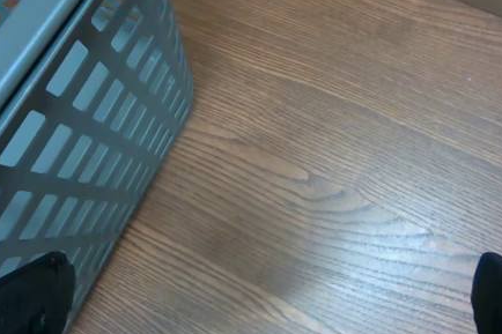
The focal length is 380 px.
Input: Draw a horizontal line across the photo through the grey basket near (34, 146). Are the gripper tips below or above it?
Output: Below
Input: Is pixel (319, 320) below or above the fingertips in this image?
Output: Below
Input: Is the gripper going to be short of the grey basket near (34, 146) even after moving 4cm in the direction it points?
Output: Yes
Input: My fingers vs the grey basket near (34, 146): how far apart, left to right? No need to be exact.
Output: Left 4in
